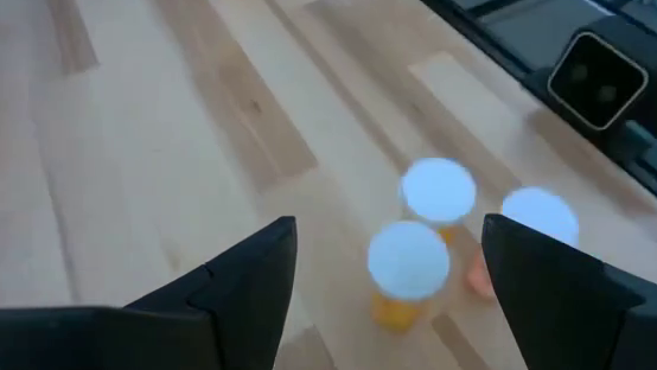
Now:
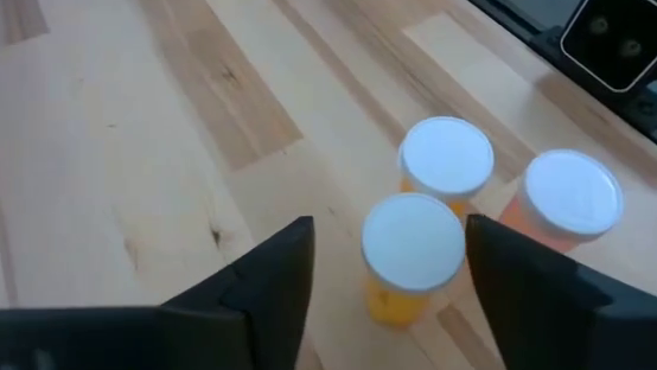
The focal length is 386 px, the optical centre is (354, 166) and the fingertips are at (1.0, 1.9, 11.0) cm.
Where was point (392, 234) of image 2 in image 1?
[392, 252]
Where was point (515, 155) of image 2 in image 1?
[501, 186]
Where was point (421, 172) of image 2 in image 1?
[416, 205]
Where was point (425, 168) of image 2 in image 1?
[418, 201]
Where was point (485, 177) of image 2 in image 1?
[468, 209]
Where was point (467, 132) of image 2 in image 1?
[453, 170]
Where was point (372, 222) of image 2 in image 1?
[376, 242]
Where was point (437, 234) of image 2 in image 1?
[427, 253]
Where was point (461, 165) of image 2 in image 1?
[448, 199]
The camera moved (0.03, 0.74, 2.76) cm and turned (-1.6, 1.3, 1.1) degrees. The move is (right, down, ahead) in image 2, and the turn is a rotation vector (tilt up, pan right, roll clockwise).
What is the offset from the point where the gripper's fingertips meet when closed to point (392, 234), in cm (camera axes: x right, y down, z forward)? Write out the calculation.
Match in image 1: (392, 252)
Lens distortion: small
Without the rotation = (392, 252) rotated by (1.6, -1.3, -1.1) degrees = (385, 240)
Shift in x = 385 − 392 = -7 px, too small to triangulate
Depth by eye ≈ 9.7 cm
Right of the camera = (x − centre x) × depth ÷ focal length = (392 − 354) × 9.7 ÷ 386 = 1.0 cm
Down from the camera = (y − centre y) × depth ÷ focal length = (234 − 166) × 9.7 ÷ 386 = 1.7 cm
From the fingertips = (right, down, depth) − fingertips = (1.0, 1.7, 9.7) − (1.0, 1.9, 11.0) = (0.0, -0.2, -1.3) cm
Is that point where the fingertips would close? yes
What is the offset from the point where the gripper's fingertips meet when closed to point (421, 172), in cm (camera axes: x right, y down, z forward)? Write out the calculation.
Match in image 1: (416, 205)
Lens distortion: small
Without the rotation = (416, 205) rotated by (1.6, -1.3, -1.1) degrees = (408, 193)
Shift in y = 193 − 172 = 21 px
Pixels from centre = 193 − 166 = 27 px
Depth = (focal length × move down − pixels from centre × move ahead) ÷ shift = (386 × 0.74 − 27 × 2.76) ÷ 21 = (285.64 − 74.52) ÷ 21 = 211.12 ÷ 21 = 10.1 cm
Right of the camera = (x − centre x) × depth ÷ focal length = (421 − 354) × 10.1 ÷ 386 = 1.8 cm
Down from the camera = (y − centre y) × depth ÷ focal length = (172 − 166) × 10.1 ÷ 386 = 0.2 cm
From the fingertips = (right, down, depth) − fingertips = (1.8, 0.2, 10.1) − (1.0, 1.9, 11.0) = (0.8, -1.7, -0.9) cm
Is that point where the fingertips would close? no
